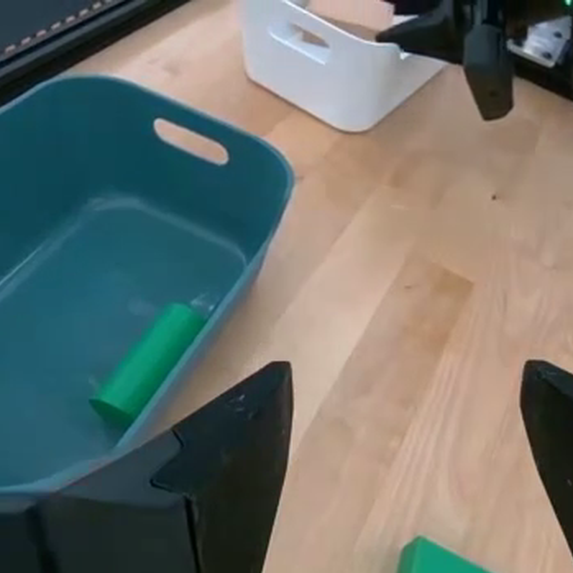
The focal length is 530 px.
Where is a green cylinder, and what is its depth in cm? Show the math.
Pixel: (142, 371)
Edges: (105, 419), (191, 310)
Apparent size = sqrt((191 - 105)^2 + (419 - 310)^2) = 139 px
Actual size ≈ 6.4 cm
Depth = focal length * actual size / apparent size = 530 * 6.4 / 139 = 24.4 cm
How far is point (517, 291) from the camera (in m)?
0.359
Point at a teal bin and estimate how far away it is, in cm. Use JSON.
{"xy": [13, 256], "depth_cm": 28.6}
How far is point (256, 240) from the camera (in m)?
0.312
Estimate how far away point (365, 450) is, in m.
0.274
